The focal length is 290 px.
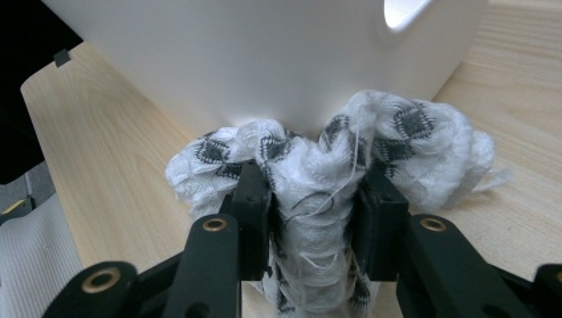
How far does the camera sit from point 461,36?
161 millimetres

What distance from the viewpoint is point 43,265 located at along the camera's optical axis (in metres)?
0.22

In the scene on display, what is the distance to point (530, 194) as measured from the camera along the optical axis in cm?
13.4

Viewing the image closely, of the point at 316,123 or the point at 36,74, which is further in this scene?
the point at 36,74

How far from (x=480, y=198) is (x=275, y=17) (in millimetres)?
132

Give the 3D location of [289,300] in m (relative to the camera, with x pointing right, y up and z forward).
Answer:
(0.003, -0.043, 0.088)

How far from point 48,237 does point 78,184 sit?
0.07 metres

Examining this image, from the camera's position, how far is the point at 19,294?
20.8 cm

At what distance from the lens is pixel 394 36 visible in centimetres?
8.9

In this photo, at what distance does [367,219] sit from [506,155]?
12.0cm

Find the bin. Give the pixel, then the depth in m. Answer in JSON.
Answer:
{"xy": [265, 60], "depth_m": 0.076}

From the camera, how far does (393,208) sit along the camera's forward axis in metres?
0.07

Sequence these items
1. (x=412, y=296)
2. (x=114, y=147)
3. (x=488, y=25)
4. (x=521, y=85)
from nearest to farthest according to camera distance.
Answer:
(x=412, y=296), (x=521, y=85), (x=488, y=25), (x=114, y=147)

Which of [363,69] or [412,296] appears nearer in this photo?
[412,296]

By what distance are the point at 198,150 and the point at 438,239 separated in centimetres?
7.3

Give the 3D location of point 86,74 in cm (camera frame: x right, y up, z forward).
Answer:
(-23.3, 10.1, 34.4)

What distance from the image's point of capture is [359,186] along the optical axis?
83mm

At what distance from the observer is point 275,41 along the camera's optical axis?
0.07 m
